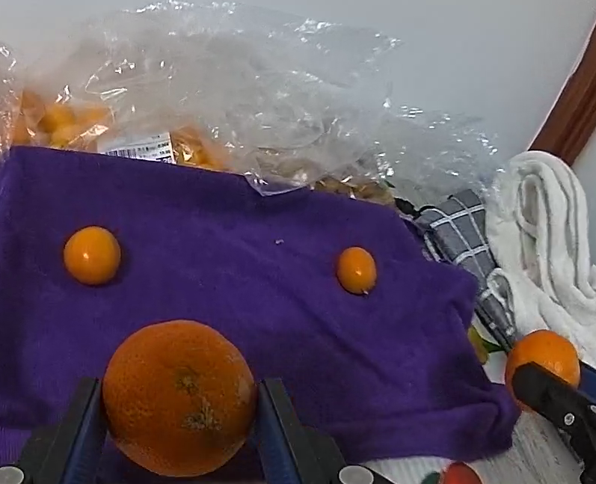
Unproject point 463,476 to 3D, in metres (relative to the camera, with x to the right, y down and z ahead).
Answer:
(0.127, 0.159, 0.284)

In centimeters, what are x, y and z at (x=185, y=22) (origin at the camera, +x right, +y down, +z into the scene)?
(-8.3, -18.2, 34.0)

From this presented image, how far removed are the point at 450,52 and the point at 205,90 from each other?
31.8 cm

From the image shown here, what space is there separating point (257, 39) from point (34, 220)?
0.23 m

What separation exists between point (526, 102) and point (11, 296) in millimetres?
693

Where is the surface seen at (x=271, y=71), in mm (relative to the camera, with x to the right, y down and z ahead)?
(-17, -149, 385)

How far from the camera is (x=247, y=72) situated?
0.38 meters

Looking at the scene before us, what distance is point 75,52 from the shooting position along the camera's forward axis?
311 millimetres

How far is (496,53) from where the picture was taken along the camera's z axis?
1.733 feet

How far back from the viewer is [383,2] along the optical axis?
0.42 metres

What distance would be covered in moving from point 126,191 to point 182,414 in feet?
0.78

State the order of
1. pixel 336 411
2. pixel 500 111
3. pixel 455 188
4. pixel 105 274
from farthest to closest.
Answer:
1. pixel 500 111
2. pixel 455 188
3. pixel 336 411
4. pixel 105 274

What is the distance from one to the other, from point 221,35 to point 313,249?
19.4 centimetres

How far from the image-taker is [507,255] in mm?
457

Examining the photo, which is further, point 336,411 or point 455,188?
point 455,188

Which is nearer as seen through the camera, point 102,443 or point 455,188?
point 102,443

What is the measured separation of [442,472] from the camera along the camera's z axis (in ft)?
0.92

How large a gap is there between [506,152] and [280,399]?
0.69 m

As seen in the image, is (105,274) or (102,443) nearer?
(102,443)

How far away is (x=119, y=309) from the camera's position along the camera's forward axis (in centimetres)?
25.1

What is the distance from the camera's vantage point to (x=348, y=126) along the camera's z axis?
1.326 ft

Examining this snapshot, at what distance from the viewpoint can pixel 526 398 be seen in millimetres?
196

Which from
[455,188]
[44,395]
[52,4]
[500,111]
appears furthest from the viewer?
[500,111]
